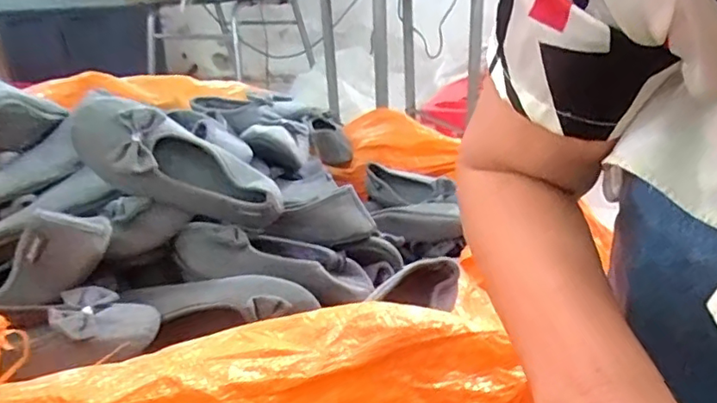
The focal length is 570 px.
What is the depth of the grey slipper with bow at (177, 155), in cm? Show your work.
Endpoints: (71, 127), (282, 197)
Real size: about 25.4 cm
Apparent size = sqrt((282 - 71)^2 + (197 - 127)^2) = 222 px
Distance = focal length * real size / apparent size = 570 * 25.4 / 222 = 65.2 cm
